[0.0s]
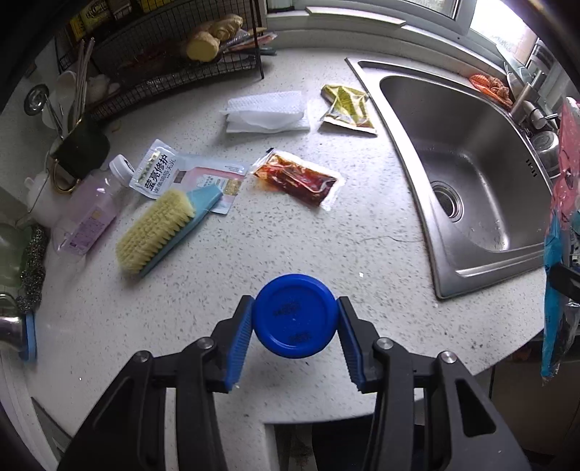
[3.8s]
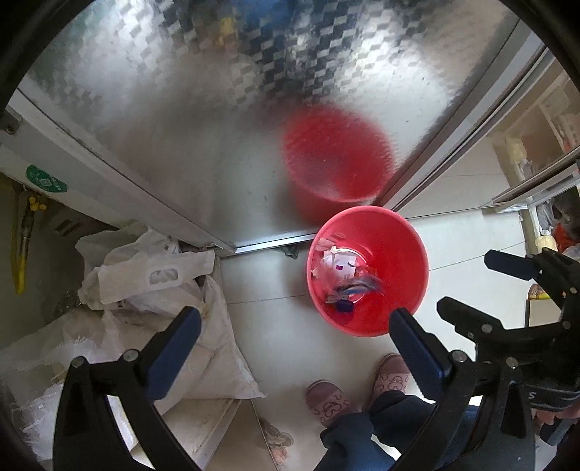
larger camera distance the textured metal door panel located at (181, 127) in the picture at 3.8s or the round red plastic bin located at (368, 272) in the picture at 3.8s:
round red plastic bin
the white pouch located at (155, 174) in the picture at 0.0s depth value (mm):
202
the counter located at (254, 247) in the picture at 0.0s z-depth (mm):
181
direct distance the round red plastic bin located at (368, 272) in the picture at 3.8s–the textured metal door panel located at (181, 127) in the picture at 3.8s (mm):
482
